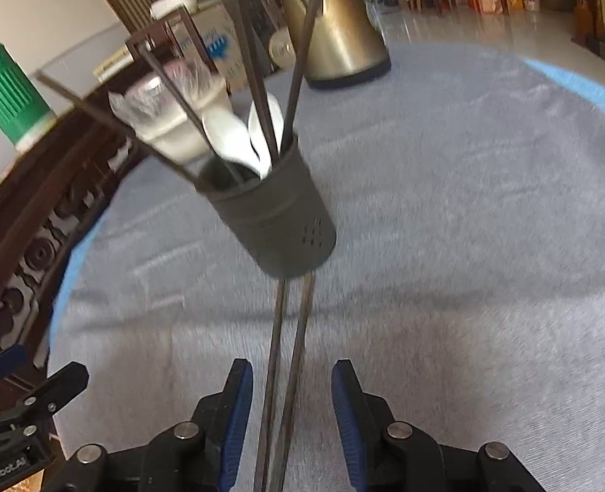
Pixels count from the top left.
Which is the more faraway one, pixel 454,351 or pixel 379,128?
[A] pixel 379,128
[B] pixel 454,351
A
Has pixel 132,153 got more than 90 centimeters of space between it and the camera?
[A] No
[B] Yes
A
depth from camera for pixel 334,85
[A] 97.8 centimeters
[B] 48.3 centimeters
B
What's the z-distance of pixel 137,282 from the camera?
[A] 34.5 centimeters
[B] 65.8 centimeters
A
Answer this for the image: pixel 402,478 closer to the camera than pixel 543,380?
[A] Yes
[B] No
A
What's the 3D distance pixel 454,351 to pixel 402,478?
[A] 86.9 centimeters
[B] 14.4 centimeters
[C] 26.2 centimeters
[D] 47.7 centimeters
B
